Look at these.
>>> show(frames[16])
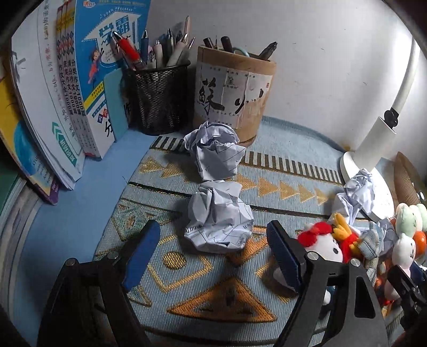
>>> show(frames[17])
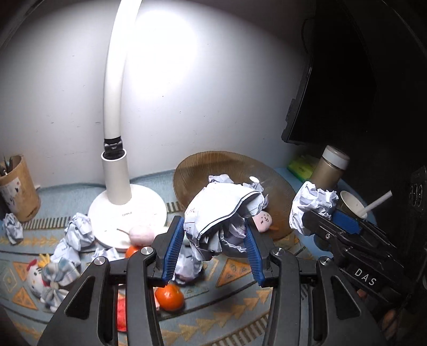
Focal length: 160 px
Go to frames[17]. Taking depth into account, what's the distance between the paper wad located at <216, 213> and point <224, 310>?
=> In the real scene, the paper wad located at <216, 213> and point <224, 310> are separated by 19.6 cm, point to point.
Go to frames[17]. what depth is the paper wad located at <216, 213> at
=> The range from the camera to the paper wad located at <216, 213> is 9.7 cm.
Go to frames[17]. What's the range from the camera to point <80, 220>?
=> In camera coordinates, point <80, 220> has a depth of 18.6 cm.
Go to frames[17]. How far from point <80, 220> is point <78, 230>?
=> The direct distance between point <78, 230> and point <80, 220> works out to 1.7 cm.
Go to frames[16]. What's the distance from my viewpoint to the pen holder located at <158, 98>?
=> The scene depth at the pen holder located at <158, 98> is 19.5 cm.
